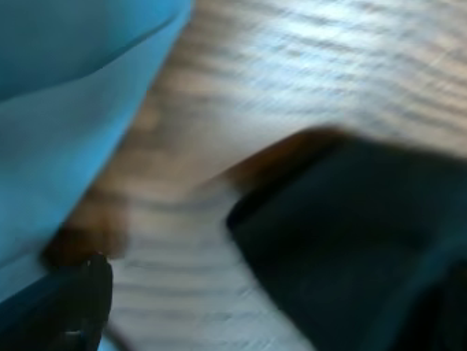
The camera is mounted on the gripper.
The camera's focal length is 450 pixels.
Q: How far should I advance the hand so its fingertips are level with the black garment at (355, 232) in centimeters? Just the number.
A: 1.9
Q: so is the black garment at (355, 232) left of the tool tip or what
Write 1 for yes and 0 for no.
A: 0
